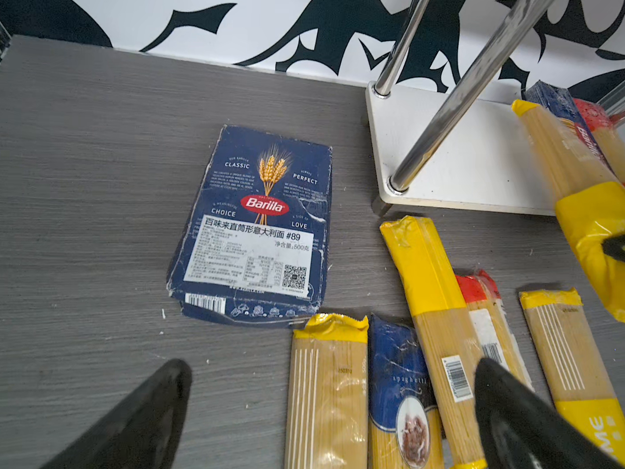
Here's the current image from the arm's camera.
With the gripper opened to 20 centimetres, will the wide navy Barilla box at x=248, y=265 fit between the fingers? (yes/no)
Yes.
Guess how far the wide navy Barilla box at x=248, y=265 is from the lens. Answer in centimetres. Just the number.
28.9
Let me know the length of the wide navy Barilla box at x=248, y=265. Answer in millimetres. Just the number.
206
